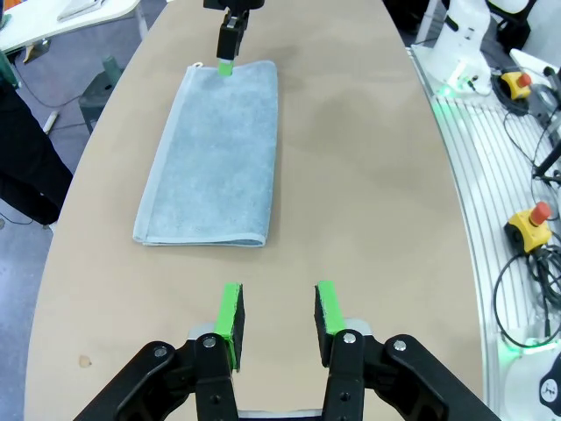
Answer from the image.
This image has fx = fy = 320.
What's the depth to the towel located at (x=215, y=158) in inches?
17.6
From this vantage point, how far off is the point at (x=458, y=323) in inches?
13.3
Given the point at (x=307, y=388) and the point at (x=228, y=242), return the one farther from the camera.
point at (x=228, y=242)
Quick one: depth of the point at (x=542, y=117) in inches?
28.2
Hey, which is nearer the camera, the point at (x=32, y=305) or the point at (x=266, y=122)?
point at (x=266, y=122)
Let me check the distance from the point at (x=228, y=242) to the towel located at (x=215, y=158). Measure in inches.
5.2
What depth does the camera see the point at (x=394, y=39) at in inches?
24.1
